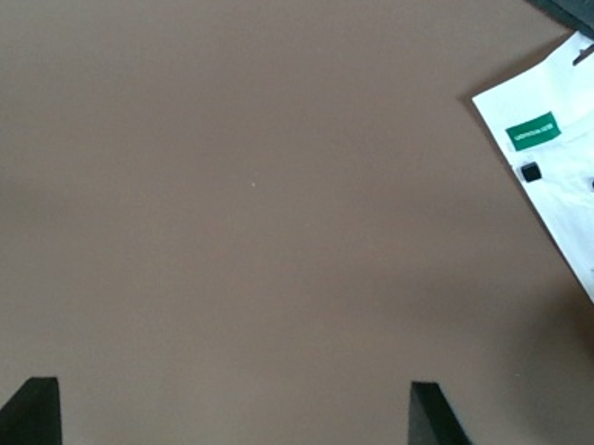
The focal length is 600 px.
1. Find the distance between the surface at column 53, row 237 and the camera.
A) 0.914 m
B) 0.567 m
B
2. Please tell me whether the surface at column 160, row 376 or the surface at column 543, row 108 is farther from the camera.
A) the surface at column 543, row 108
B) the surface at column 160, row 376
B
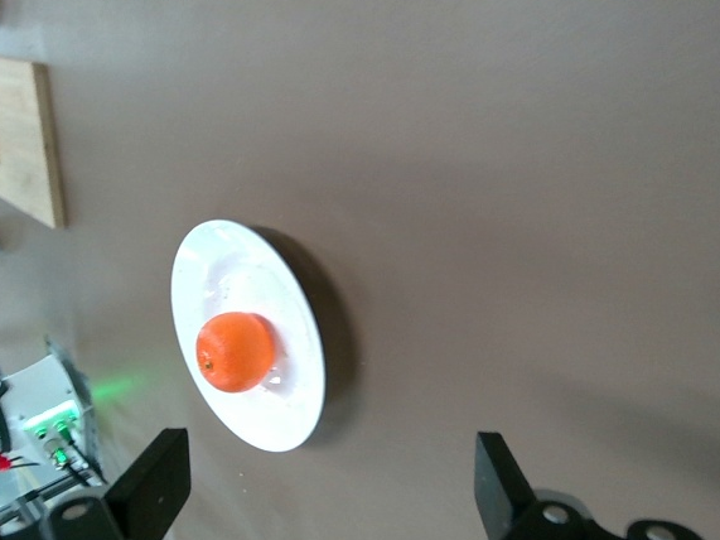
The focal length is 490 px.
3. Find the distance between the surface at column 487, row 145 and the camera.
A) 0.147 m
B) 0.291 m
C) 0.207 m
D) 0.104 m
B
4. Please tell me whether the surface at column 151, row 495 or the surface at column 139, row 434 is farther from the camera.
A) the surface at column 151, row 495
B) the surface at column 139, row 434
B
